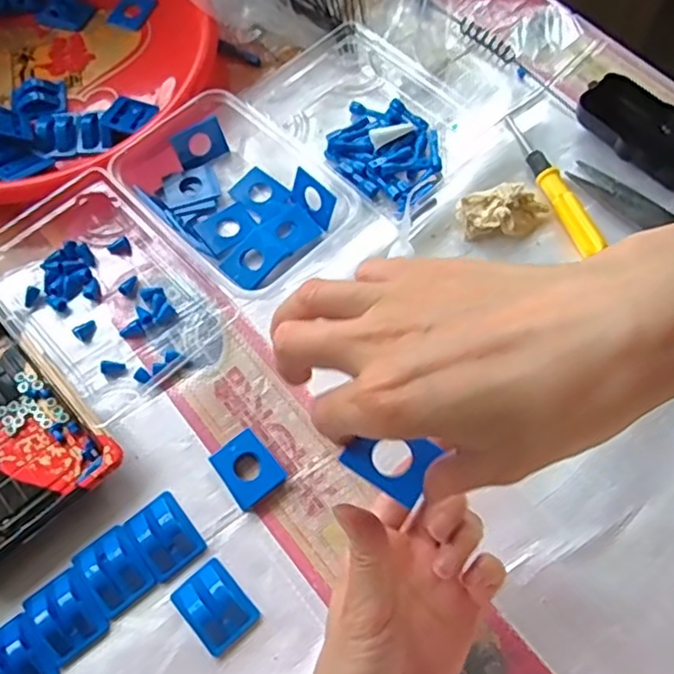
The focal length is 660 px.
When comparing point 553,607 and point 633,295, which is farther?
point 553,607

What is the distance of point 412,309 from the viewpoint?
0.24 meters

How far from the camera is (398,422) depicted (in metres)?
0.23

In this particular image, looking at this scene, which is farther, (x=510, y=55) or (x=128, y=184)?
(x=510, y=55)

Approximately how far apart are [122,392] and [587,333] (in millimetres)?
327

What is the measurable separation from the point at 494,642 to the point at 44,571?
0.27m

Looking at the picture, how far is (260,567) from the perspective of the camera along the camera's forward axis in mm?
390

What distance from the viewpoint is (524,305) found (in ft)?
0.71

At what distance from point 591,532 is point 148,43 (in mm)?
531

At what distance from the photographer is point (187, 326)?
1.509 ft

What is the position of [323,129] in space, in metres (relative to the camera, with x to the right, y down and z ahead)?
(-0.011, -0.172, 0.545)

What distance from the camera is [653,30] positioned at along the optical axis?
145.7 cm

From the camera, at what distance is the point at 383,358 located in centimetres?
23.3

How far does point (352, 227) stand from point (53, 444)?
256 mm

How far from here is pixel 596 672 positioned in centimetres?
35.9

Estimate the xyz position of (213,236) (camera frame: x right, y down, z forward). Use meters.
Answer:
(-0.092, -0.074, 0.490)

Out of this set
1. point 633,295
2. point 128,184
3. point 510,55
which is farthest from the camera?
point 510,55

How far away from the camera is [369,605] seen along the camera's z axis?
11.10 inches

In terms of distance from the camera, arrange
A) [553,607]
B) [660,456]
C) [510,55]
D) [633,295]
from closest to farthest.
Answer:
[633,295] < [553,607] < [660,456] < [510,55]

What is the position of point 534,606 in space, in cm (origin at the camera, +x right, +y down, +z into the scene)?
(11.3, 15.4, 37.3)

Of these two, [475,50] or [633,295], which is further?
[475,50]

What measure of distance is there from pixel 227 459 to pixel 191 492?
30mm

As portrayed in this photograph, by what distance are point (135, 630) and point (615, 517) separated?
29.1cm
